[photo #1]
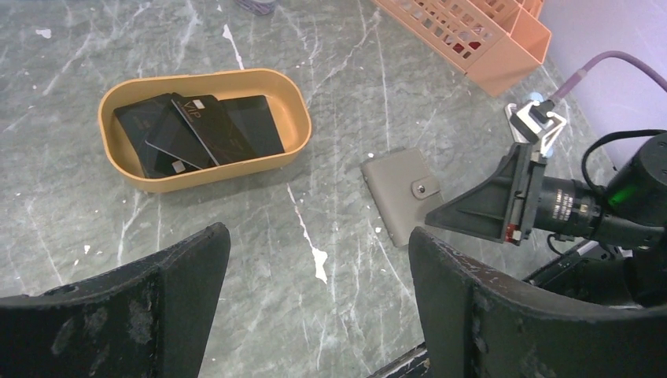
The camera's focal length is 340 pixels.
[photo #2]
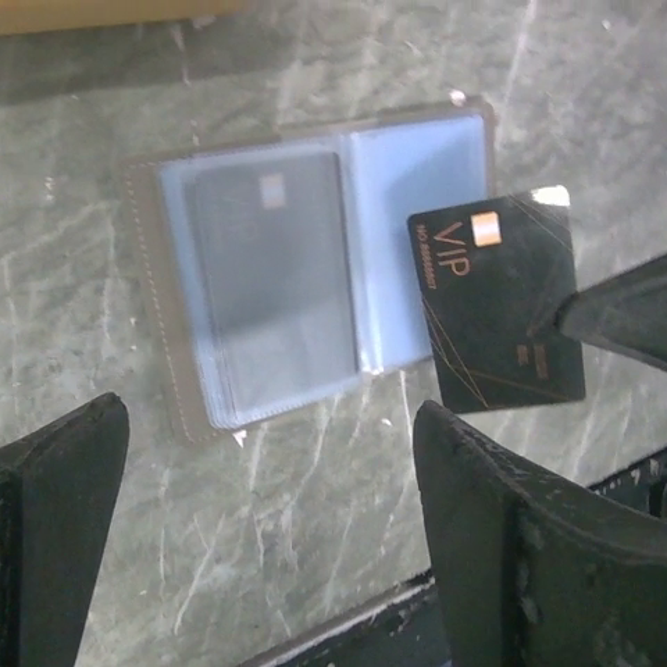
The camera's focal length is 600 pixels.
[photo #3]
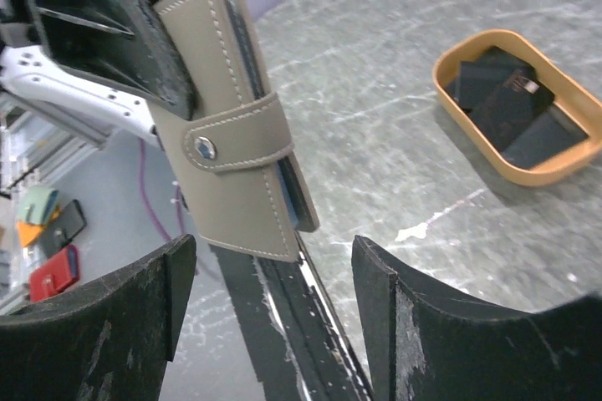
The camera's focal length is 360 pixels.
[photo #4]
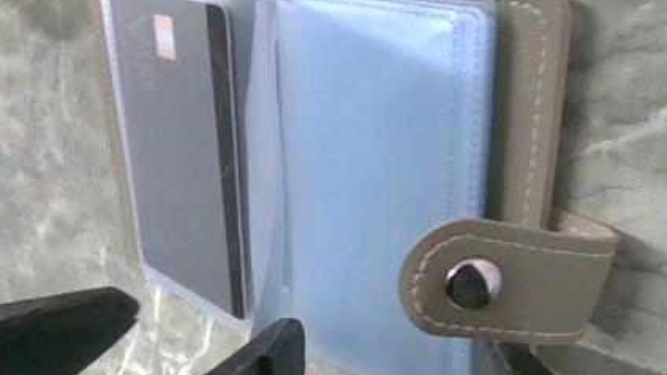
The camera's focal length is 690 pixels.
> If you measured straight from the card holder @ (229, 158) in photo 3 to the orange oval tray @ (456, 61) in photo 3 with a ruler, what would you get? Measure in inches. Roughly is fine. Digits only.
16
